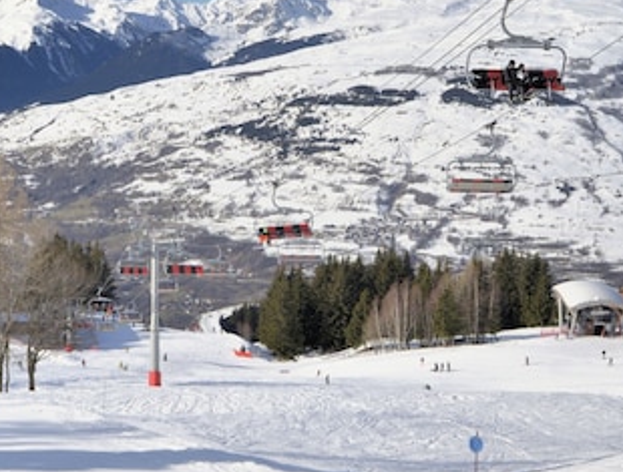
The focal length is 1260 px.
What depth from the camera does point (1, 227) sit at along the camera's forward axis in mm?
50136

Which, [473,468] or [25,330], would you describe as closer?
[473,468]

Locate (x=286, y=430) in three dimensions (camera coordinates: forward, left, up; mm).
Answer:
(32115, 624, -4908)

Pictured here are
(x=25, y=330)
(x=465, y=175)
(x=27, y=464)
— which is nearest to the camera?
(x=27, y=464)

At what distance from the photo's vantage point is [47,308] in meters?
53.5

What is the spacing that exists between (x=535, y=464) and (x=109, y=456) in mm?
10050

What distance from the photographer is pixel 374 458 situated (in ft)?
94.8

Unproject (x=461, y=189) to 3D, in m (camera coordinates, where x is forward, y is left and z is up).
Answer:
(36.57, -4.36, 1.35)

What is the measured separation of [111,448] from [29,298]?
26.7 meters

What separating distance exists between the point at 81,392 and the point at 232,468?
1625 cm

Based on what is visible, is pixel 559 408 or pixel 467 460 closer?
pixel 467 460

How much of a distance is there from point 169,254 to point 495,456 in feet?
86.0

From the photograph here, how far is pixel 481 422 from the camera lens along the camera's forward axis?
35122 millimetres

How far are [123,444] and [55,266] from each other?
2954 centimetres

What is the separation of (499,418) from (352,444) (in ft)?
23.3

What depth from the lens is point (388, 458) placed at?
29.0m

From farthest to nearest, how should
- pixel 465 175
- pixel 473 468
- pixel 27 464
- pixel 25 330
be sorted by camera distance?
pixel 25 330 > pixel 465 175 > pixel 473 468 > pixel 27 464

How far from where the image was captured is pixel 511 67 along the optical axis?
25904 mm

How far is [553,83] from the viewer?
87.1ft

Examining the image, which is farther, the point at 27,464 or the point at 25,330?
the point at 25,330

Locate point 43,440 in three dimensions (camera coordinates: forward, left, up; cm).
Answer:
(2690, 561, -428)

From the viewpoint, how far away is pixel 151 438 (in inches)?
1104

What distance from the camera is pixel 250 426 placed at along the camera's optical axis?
1276 inches
